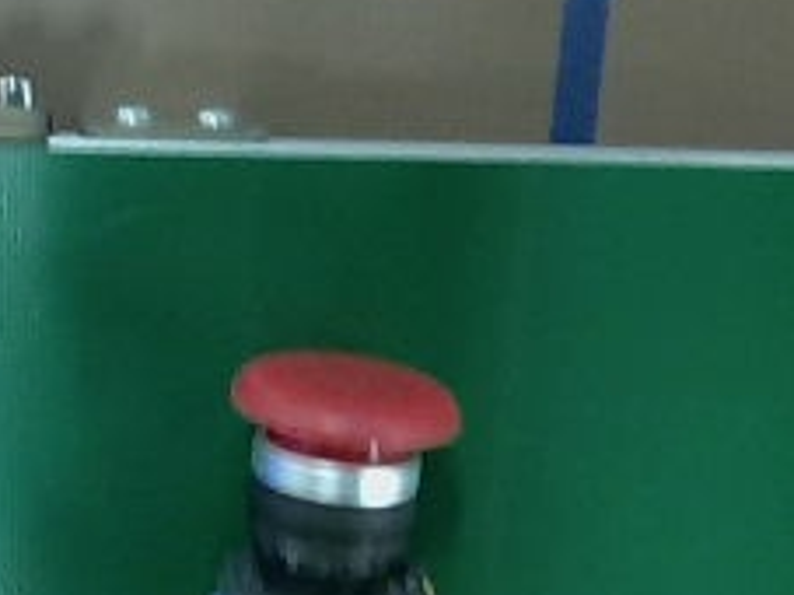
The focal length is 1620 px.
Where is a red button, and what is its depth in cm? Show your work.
Pixel: (341, 407)
Edge pixels: (232, 395), (458, 418)
Apparent size = √((458 - 232)² + (418 - 395)²) = 227 px
Real size ≈ 4.1 cm
Depth = focal length × real size / apparent size = 1620 × 4.1 / 227 = 29.3 cm
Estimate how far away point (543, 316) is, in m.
0.294
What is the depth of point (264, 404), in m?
0.290
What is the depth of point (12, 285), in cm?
29.1
